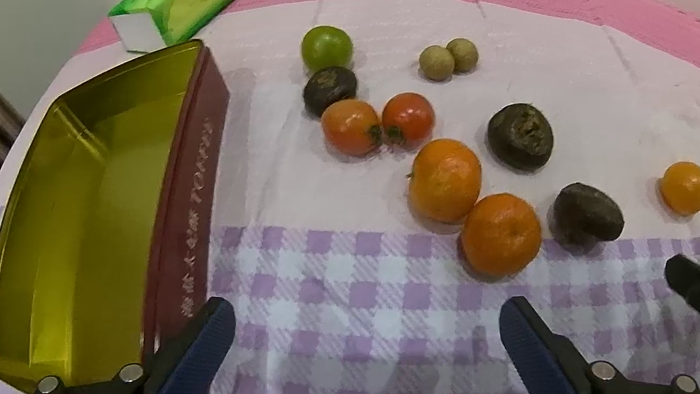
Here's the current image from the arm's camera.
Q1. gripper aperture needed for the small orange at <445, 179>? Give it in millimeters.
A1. 33 mm.

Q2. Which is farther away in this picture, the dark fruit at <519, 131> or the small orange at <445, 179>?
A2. The dark fruit.

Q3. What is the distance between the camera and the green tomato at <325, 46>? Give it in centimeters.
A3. 21.1 cm.

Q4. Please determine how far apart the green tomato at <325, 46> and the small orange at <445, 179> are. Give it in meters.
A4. 0.129 m.

